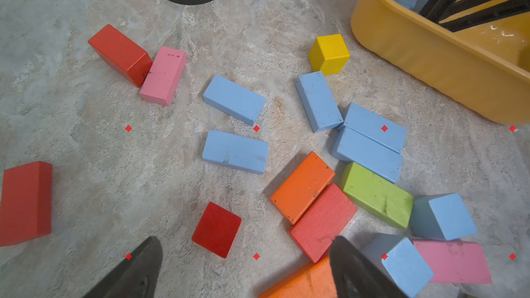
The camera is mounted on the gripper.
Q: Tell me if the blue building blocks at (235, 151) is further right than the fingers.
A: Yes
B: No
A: B
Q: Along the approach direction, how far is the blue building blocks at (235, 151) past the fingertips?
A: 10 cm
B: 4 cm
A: A
